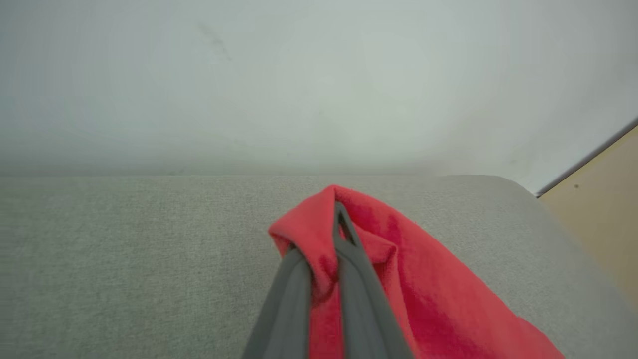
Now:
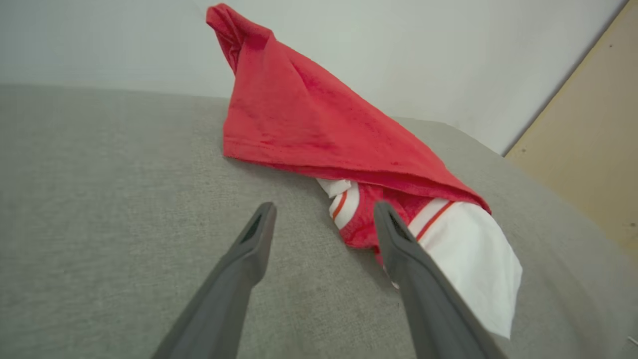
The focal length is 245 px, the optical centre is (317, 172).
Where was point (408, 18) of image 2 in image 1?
[519, 58]
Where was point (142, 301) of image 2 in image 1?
out of view
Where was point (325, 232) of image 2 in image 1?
out of view
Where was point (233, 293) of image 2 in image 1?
on the gripper
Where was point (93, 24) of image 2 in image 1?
[72, 46]
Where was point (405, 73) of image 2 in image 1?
[488, 120]
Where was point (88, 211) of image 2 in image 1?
out of view
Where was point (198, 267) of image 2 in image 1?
out of view
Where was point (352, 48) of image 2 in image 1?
[436, 91]
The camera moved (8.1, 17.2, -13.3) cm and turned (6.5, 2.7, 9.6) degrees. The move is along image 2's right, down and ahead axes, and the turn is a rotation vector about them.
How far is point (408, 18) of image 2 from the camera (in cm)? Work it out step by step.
Match in image 1: (519, 58)
Lens distortion: too large to triangulate
Depth by eye ~ 59.8 cm
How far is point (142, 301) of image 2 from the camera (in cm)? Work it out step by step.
Match in image 1: out of view, so can't triangulate
Depth by eye ~ 12.1 cm
